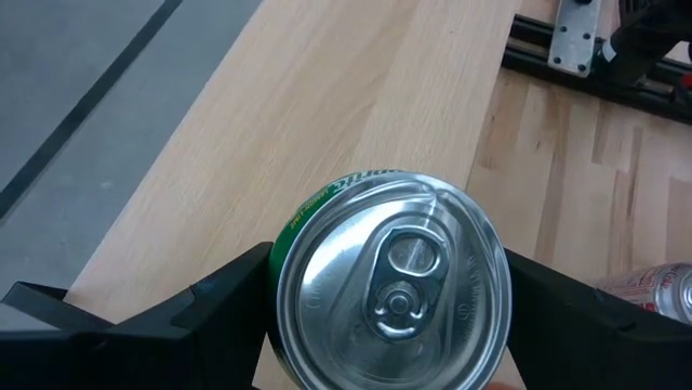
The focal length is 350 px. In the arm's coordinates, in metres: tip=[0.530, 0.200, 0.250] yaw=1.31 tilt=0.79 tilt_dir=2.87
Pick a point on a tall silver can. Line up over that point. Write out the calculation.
Tall silver can: pixel (390, 270)
Going straight down, the gripper lands at: (381, 259)
Gap right in the picture ≈ -0.001 m
Gap up in the picture ≈ -0.011 m
Picture right, in the arm's axes = (cos(yaw), sin(yaw)) = (cos(1.31), sin(1.31)) = (0.258, 0.966)
Picture up, in the arm's axes = (-sin(yaw), cos(yaw)) = (-0.966, 0.258)
Move = gap right × picture right + gap up × picture up = -0.001 × (0.258, 0.966) + (-0.011) × (-0.966, 0.258) = (0.010, -0.004) m
New position = tip + move = (0.530, 0.200) + (0.010, -0.004) = (0.540, 0.196) m
Distance to move = √(0.010² + (-0.004)²) = 0.011 m
Lined up already (within 0.02 m)? 0.011 < 0.02, so yes
